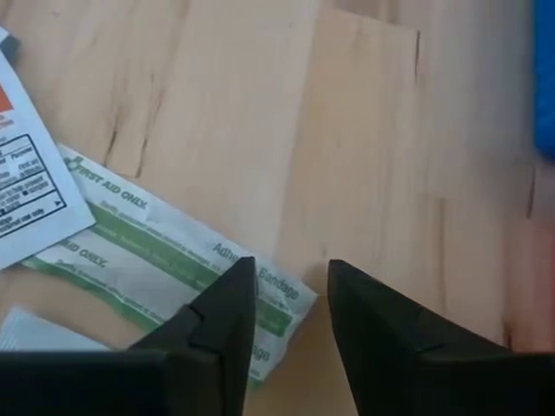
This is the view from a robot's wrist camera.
- Find the left/right offset of the green-and-white adhesive bandage packet at (148, 258) relative to the tips of the gripper. Answer in cm. Use signs: + is left.
= 4.0
- How far from the camera would you say the green-and-white adhesive bandage packet at (148, 258) is? Answer in cm.
= 10.3
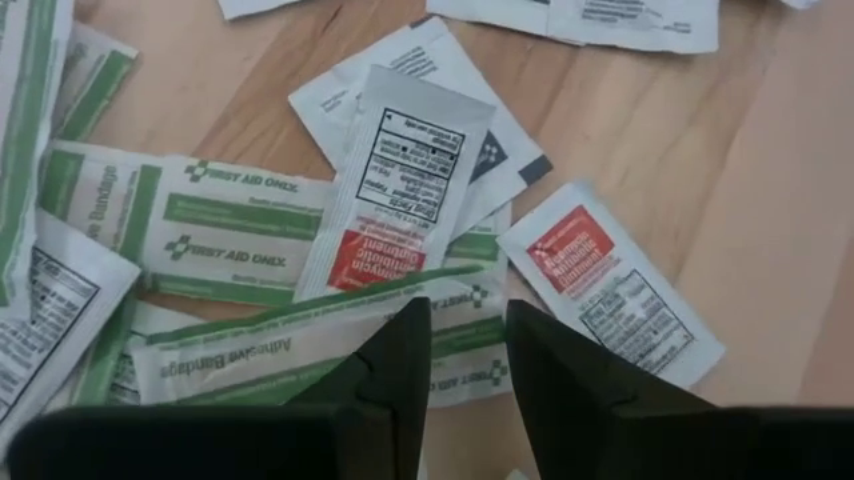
- Find the left/right offset of the red-headed white ointment packet at (591, 274) relative to the tips of the gripper. Answer in cm. Count left as positive.
= -3.4
- How far from the camera would you say the green-and-white adhesive bandage packet at (223, 218) is? Answer in cm.
= 11.0
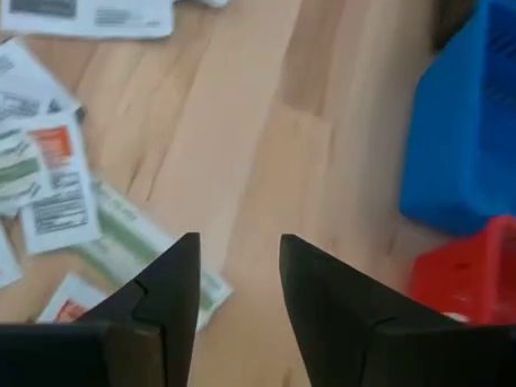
- Find the left/right offset of the red bin at (490, 279) relative to the tips of the gripper. Answer in cm. Positive means left.
= -9.7
- How far from the camera would you say the green-striped packet at (133, 242) is? Answer in cm.
= 17.2
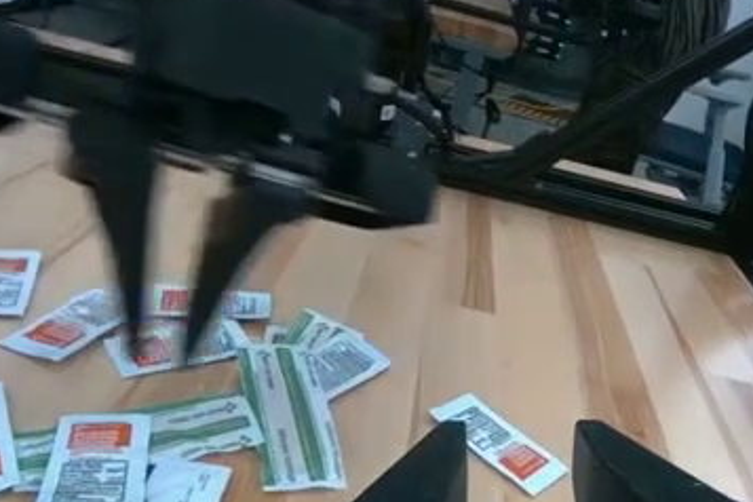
- Find the left/right offset of the green-striped packet at (300, 450) relative to the tips of the gripper. Answer in cm. Positive means left.
= 7.8
- How far from the camera would you say the green-striped strip at (300, 403) is? Answer in cm.
= 31.0
